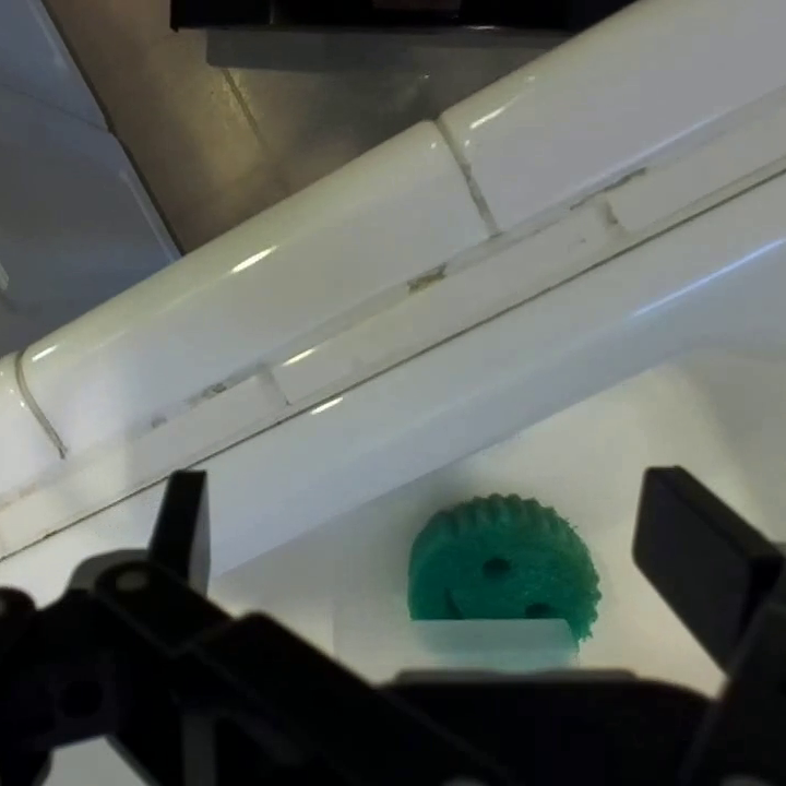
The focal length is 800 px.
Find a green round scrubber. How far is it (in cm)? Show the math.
Location: (498, 558)
Endpoints: (412, 550), (596, 574)
Span in the image = sqrt((596 - 412)^2 + (574 - 550)^2) = 186 px
Physical span: about 9.3 cm
Distance = focal length * physical span / span in the image = 800 * 9.3 / 186 = 40.0 cm
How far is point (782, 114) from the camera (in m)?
0.22
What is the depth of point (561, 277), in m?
0.23
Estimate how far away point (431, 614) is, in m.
0.42
